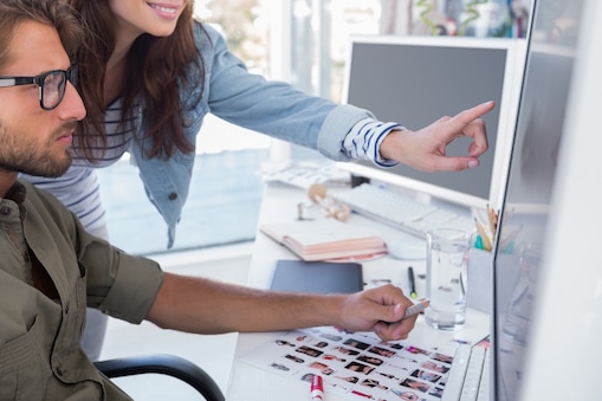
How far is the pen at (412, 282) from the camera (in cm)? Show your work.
Opposite edges: (410, 266), (413, 298)
Actual span across the view ≈ 6.4 cm
Apparent span = √((413 - 410)² + (298 - 266)²) = 32 px
Focal length ≈ 770 px
Distance from the camera = focal length × actual span / apparent span = 770 × 6.4 / 32 = 154.0 cm
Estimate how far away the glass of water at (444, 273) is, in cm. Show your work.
Opposite edges: (449, 228), (443, 329)
Actual span across the view ≈ 18.0 cm
Apparent span = √((449 - 443)² + (329 - 228)²) = 101 px
Distance from the camera = focal length × actual span / apparent span = 770 × 18.0 / 101 = 137.2 cm
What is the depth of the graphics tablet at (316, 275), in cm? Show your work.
Opposite edges: (272, 275), (362, 279)
Actual span across the view ≈ 18.5 cm
Apparent span = √((362 - 272)² + (279 - 275)²) = 90 px
Distance from the camera = focal length × actual span / apparent span = 770 × 18.5 / 90 = 158.3 cm
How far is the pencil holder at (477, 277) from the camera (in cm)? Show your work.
Opposite edges: (481, 249), (478, 310)
Actual span across the view ≈ 11.0 cm
Apparent span = √((481 - 478)² + (310 - 249)²) = 61 px
Distance from the camera = focal length × actual span / apparent span = 770 × 11.0 / 61 = 138.9 cm
